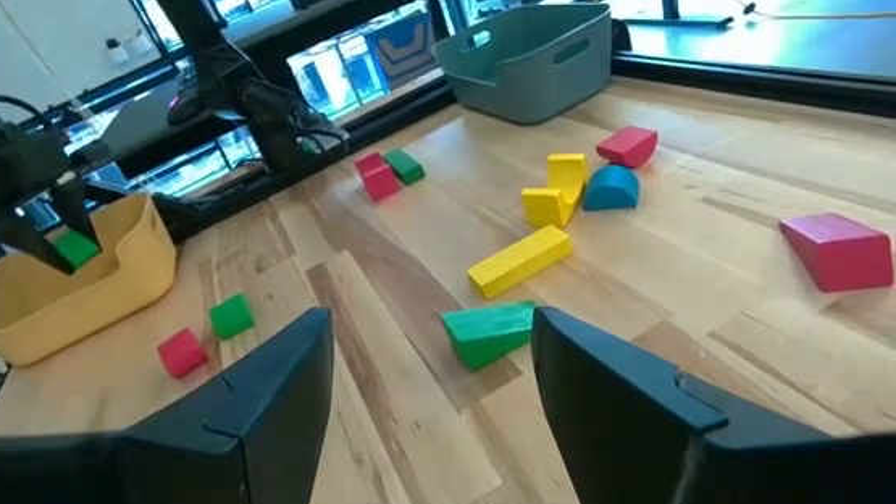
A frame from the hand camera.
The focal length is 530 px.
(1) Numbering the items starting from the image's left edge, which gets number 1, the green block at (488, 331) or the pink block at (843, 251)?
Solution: The green block.
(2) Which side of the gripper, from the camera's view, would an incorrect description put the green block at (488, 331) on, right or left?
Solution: Left.
